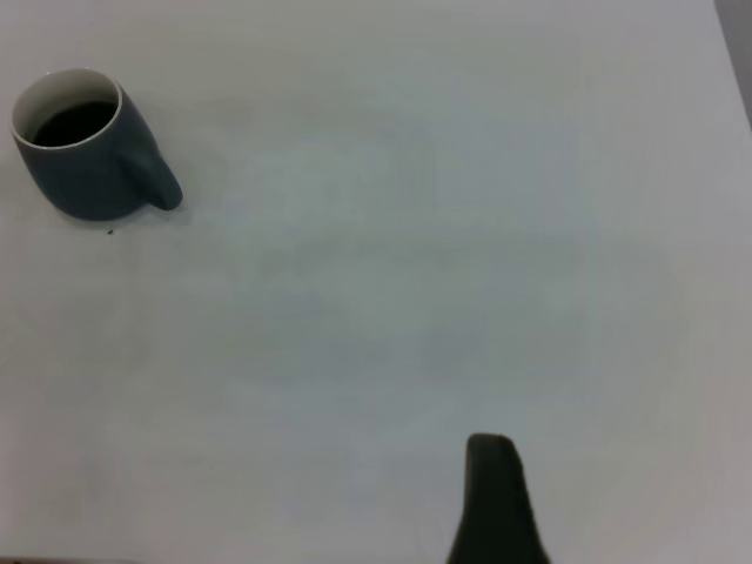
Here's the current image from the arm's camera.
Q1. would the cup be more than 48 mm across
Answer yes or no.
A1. yes

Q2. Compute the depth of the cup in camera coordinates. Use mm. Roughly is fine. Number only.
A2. 487

